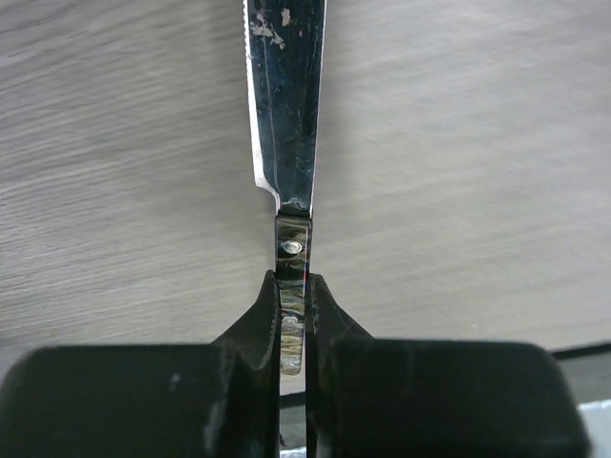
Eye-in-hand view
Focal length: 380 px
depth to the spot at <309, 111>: 10 cm.
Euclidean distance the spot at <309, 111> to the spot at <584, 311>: 23 cm.
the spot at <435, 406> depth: 3 cm.
